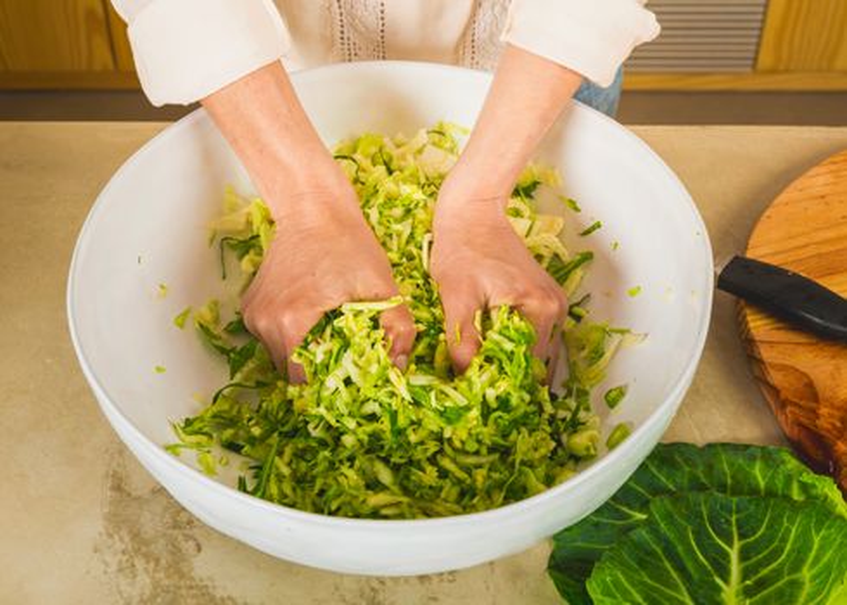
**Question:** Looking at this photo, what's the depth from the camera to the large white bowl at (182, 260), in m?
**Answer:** 1.068 m from the camera.

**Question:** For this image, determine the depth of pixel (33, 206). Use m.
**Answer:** Depth: 1.201 m.

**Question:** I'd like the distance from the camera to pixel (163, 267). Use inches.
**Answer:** Close to 41.4 in.

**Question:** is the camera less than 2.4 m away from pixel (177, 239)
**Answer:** yep

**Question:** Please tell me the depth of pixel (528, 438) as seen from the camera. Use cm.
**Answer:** It's roughly 94.7 cm from the lens.

